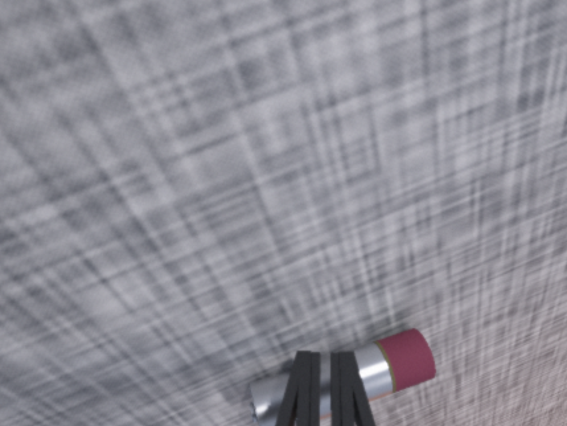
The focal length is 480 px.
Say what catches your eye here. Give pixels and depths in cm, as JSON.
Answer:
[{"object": "battery", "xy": [377, 369], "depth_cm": 13.1}]

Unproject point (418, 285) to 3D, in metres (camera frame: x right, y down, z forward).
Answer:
(0.036, 0.019, 0.129)

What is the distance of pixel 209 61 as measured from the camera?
6.9 cm

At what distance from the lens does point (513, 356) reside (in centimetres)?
18.4

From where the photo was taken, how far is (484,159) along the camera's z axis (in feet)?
0.34

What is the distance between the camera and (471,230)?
0.12m

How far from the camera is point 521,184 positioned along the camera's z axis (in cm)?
11.2

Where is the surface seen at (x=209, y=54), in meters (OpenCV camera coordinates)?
(-0.011, -0.023, 0.069)

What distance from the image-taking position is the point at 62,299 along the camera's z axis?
9.4 cm

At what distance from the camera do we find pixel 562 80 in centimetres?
9.3

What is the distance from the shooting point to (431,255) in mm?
121

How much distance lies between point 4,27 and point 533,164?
10.6 centimetres
